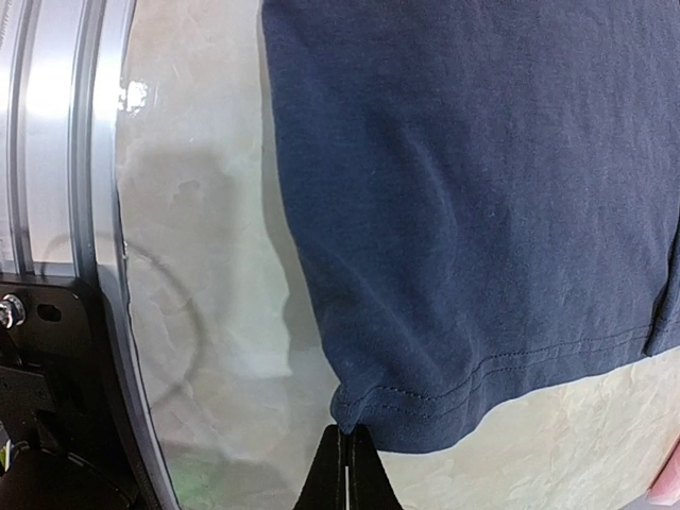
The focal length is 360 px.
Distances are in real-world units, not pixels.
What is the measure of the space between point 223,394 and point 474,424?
10.6 centimetres

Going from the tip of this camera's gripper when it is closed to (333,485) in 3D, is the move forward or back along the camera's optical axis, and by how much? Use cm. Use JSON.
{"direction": "back", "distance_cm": 2.9}

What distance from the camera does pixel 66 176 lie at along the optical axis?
93 mm

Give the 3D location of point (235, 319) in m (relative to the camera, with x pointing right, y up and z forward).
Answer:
(-0.035, -0.021, 0.115)

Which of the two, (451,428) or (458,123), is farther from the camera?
(451,428)

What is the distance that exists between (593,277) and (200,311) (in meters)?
0.16

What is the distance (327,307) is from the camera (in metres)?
0.11

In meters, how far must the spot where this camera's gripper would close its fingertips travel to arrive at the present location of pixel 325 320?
0.04

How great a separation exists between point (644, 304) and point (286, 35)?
0.673ft

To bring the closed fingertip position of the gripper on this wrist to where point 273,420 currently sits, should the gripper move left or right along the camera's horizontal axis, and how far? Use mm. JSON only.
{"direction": "left", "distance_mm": 27}

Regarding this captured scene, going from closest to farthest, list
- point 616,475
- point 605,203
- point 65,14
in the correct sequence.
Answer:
point 65,14 → point 605,203 → point 616,475

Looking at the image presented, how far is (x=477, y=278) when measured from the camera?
123 millimetres

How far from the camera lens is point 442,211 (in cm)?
11.1

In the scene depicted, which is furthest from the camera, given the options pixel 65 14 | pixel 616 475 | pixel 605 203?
pixel 616 475

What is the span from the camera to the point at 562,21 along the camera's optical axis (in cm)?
10.3

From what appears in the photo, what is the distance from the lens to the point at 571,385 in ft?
0.49

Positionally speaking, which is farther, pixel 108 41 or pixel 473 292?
pixel 473 292

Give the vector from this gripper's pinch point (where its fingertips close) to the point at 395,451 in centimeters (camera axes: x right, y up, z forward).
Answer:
(2.0, -2.5, 3.4)

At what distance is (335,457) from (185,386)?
2.80 inches

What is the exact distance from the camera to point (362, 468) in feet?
0.23

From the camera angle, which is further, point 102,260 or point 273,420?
point 273,420

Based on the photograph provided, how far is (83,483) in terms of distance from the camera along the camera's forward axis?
3.69 inches

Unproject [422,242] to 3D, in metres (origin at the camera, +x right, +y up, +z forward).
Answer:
(0.025, 0.003, 0.112)

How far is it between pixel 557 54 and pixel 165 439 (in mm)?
216

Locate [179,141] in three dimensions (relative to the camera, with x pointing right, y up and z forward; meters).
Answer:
(-0.049, 0.033, 0.098)

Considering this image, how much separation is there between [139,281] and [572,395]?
203mm

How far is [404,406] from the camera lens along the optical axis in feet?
0.40
